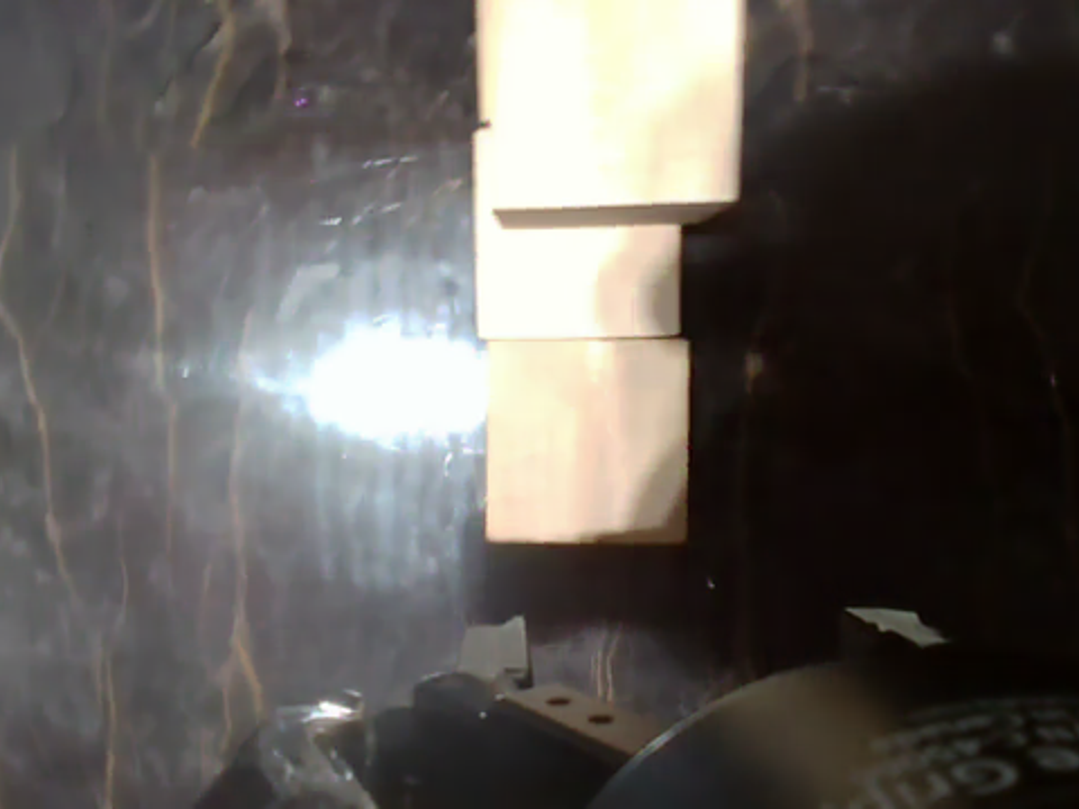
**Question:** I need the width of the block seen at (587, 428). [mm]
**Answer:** About 49mm.

